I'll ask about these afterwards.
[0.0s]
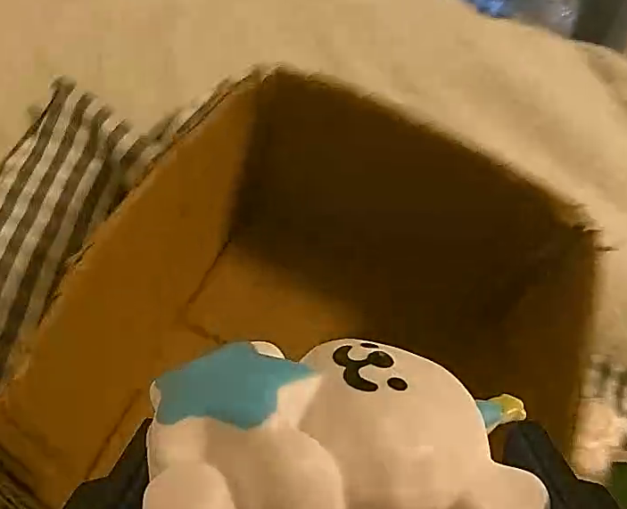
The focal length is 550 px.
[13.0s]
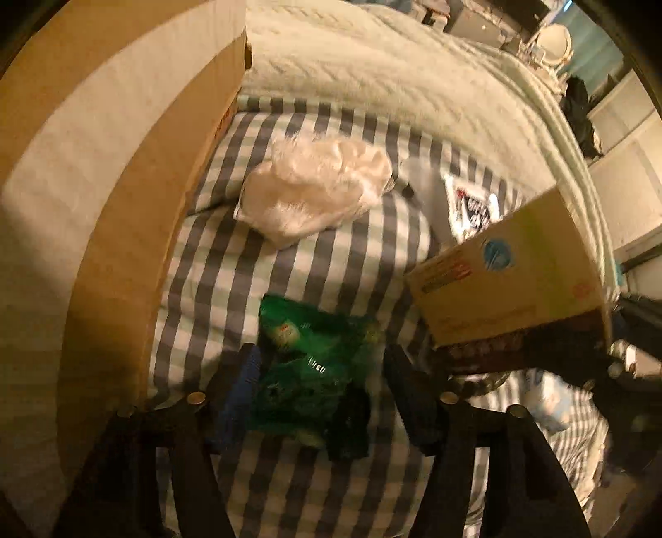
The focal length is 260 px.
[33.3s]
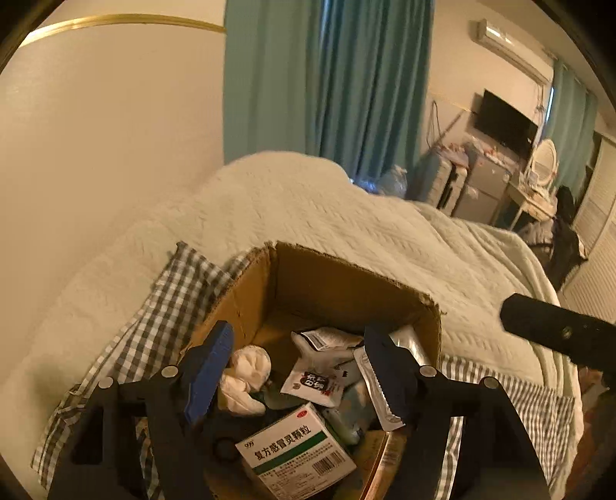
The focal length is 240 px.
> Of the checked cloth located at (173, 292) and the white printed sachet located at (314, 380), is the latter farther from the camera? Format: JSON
{"estimate": false}
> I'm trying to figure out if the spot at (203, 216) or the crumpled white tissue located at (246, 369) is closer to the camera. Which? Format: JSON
{"estimate": "crumpled white tissue located at (246, 369)"}
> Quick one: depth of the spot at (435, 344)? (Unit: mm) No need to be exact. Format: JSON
{"estimate_mm": 234}
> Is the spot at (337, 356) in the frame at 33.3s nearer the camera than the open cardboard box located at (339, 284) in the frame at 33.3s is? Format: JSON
{"estimate": true}
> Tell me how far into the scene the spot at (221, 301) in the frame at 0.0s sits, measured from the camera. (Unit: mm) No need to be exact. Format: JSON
{"estimate_mm": 362}
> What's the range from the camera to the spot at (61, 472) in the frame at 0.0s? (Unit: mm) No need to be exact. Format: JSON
{"estimate_mm": 221}
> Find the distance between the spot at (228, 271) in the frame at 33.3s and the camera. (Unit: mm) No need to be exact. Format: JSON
{"estimate_mm": 332}
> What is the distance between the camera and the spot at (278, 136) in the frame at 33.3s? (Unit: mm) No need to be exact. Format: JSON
{"estimate_mm": 922}
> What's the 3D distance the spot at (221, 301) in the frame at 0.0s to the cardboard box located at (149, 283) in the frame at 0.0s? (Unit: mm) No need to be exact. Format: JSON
{"estimate_mm": 90}
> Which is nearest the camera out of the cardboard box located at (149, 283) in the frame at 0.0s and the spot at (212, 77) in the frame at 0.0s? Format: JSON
{"estimate": "cardboard box located at (149, 283) in the frame at 0.0s"}
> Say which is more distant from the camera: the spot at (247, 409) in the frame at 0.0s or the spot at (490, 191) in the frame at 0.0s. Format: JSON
{"estimate": "spot at (490, 191) in the frame at 0.0s"}
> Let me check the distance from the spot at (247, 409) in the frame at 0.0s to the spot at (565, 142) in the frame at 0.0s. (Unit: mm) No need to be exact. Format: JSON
{"estimate_mm": 539}
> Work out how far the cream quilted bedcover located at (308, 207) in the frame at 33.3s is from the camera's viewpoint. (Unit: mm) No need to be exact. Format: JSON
{"estimate_mm": 533}
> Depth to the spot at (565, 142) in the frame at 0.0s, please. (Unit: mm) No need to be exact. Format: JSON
{"estimate_mm": 527}
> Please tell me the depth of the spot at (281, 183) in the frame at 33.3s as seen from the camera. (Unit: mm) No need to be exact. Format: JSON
{"estimate_mm": 564}
